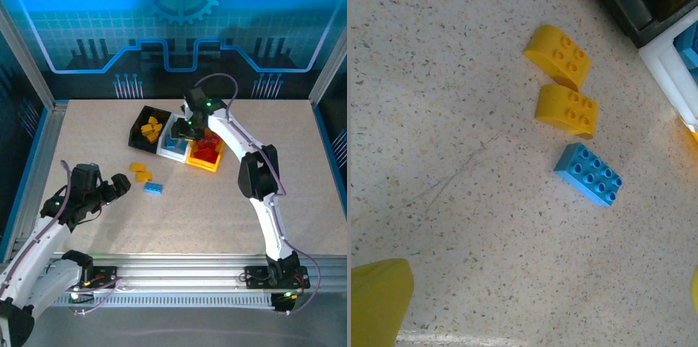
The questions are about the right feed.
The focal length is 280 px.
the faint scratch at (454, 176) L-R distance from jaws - 7 centimeters left
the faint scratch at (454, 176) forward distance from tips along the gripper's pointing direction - 12 centimeters
